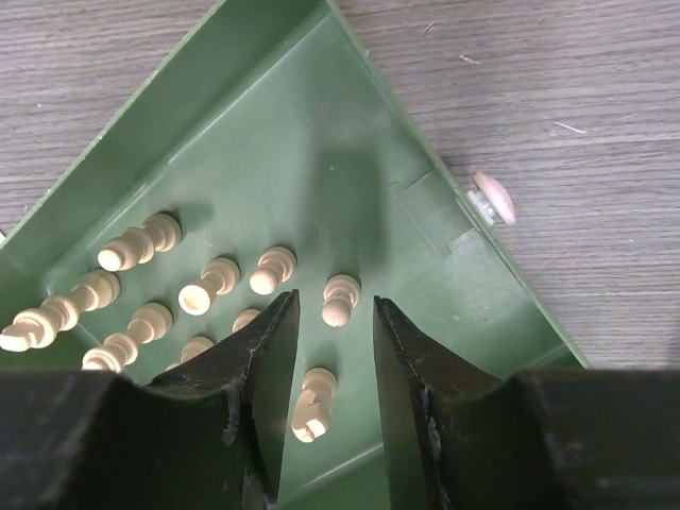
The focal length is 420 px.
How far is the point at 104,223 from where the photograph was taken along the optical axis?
190 mm

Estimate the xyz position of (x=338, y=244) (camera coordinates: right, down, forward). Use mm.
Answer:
(-1, -4, 183)

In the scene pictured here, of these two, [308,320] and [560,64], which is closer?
[560,64]

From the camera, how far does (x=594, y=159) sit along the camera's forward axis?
16.2 centimetres

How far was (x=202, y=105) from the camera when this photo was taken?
0.525ft

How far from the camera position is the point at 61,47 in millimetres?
171

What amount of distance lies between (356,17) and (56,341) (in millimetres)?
198

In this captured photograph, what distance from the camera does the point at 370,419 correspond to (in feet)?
0.692

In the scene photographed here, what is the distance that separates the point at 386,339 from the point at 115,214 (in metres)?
0.149

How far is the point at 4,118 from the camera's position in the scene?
183 mm

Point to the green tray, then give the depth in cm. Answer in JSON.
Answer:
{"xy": [446, 266], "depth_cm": 18.1}

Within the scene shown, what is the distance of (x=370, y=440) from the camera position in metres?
0.215

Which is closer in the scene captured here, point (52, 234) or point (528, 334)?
point (52, 234)

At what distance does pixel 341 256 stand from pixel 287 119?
0.203 ft

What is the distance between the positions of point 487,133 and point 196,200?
0.411 feet

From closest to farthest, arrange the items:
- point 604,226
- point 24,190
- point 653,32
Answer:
1. point 653,32
2. point 604,226
3. point 24,190

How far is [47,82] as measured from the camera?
6.92 inches

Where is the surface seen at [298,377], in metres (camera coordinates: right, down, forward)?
(-0.022, 0.062, 0.208)
